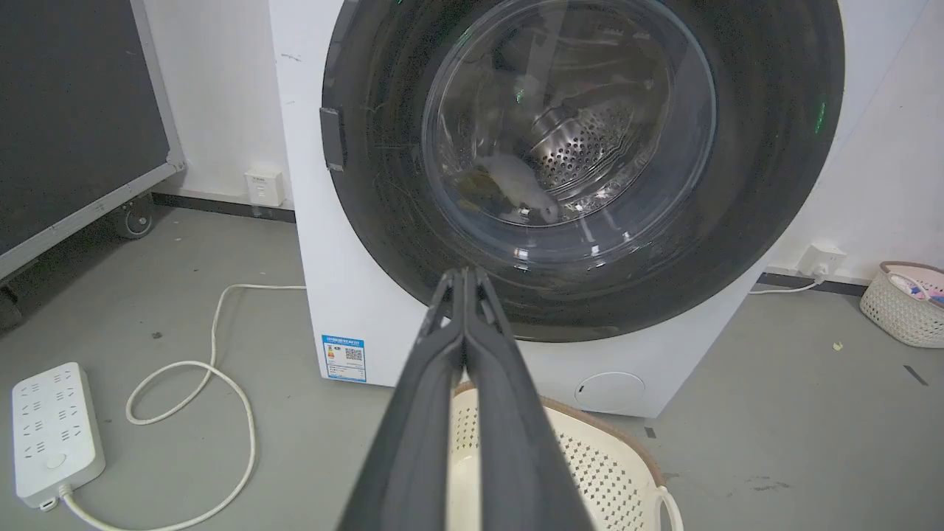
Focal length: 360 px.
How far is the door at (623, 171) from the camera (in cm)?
35.7
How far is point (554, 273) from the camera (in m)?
0.451
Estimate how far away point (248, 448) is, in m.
0.551
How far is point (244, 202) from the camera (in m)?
1.097
